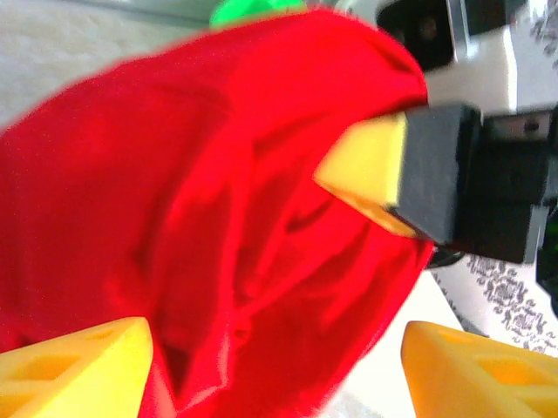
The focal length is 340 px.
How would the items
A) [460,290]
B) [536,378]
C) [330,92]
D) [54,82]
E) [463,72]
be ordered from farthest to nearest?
[460,290] → [54,82] → [463,72] → [330,92] → [536,378]

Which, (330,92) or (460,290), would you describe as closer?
(330,92)

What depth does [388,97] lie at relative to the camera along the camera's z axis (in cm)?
13.1

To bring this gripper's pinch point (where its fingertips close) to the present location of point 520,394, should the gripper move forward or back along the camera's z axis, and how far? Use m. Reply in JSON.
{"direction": "back", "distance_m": 0.035}

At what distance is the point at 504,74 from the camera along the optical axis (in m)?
0.158

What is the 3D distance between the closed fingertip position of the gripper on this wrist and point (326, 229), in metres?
0.054

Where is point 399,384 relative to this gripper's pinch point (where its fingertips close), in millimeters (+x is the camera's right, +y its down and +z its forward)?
(176, 207, 381)

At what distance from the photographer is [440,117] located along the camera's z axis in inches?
5.15

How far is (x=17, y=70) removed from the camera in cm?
35.7

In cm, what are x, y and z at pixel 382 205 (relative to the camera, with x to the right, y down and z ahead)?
(3.9, -0.2, 12.2)

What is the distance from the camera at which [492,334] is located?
0.649 metres

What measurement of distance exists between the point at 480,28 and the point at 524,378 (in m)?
0.150

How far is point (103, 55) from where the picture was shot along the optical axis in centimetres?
42.6

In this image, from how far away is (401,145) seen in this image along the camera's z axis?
12.1 centimetres

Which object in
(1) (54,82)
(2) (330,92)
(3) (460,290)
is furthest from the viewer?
(3) (460,290)

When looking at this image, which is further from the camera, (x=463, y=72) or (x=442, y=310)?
(x=442, y=310)

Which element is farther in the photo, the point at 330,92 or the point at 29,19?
the point at 29,19

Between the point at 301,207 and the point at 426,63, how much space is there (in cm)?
10.9

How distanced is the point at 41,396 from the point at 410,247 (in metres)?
0.140

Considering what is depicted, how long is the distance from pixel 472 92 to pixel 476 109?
2.6 centimetres

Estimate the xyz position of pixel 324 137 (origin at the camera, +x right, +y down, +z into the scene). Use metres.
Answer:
(0.019, -0.027, 0.123)

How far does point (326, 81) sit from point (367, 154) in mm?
30

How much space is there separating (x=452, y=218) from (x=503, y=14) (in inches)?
3.74

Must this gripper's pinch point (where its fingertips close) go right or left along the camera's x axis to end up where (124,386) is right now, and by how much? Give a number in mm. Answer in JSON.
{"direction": "left", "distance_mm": 36}

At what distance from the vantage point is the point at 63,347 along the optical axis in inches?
2.88

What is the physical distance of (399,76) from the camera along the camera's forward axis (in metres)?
0.135

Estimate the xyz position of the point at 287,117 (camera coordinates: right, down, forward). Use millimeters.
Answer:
(5, -33, 121)
